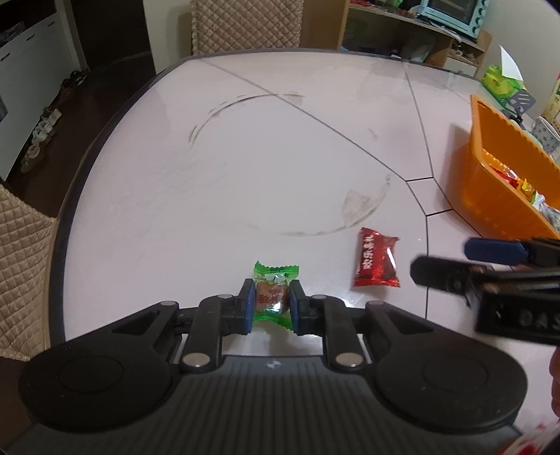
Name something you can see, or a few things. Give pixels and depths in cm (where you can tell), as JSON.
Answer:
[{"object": "red snack packet", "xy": [376, 257], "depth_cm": 18.4}, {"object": "teal oven", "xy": [455, 15]}, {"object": "green-wrapped candy", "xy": [276, 276], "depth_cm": 15.9}, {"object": "basket", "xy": [490, 182], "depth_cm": 18.7}, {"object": "green tissue box", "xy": [500, 79]}]

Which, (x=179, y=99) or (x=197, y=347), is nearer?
(x=197, y=347)

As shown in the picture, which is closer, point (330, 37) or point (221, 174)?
point (221, 174)

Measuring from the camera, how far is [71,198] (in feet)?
0.707

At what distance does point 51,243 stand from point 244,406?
0.256 metres

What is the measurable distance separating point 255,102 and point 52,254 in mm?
290

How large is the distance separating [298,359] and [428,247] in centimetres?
19.8

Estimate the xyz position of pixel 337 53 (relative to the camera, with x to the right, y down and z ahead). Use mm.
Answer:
(129, -333, 430)

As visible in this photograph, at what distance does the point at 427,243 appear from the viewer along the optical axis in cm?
20.8

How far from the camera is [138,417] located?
0.036 meters

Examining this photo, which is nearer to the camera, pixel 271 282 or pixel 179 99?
pixel 271 282

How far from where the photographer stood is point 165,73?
1.149ft

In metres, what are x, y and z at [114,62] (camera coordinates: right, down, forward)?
(-1.654, -1.651, 1.972)

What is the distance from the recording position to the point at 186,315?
93 mm

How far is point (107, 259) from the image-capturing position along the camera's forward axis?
185 millimetres

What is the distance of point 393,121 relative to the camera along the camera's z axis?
0.307 metres

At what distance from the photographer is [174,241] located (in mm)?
198

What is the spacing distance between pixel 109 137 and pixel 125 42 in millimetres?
2617
